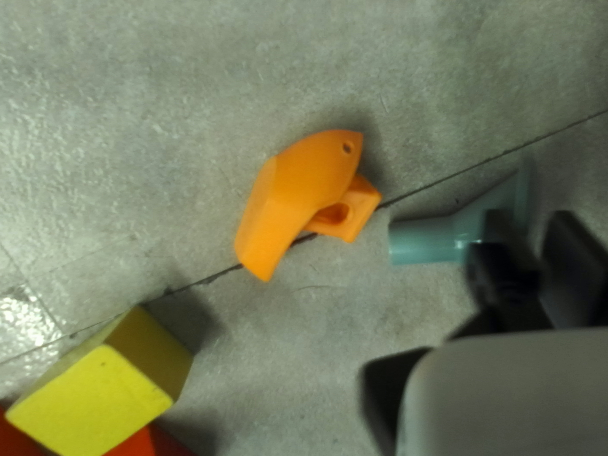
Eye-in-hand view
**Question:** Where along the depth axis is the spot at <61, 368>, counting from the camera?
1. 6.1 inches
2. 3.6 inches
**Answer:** 1

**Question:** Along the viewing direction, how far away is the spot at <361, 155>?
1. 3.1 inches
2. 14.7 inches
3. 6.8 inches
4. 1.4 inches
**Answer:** 3

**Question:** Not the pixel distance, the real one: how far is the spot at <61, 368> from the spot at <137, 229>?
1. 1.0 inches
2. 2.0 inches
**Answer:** 2

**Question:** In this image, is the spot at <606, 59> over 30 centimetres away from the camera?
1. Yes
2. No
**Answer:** 2

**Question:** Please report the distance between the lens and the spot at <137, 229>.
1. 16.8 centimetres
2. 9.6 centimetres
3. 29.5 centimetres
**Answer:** 1

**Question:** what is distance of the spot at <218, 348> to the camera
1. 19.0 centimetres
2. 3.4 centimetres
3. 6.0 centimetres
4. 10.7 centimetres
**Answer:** 1

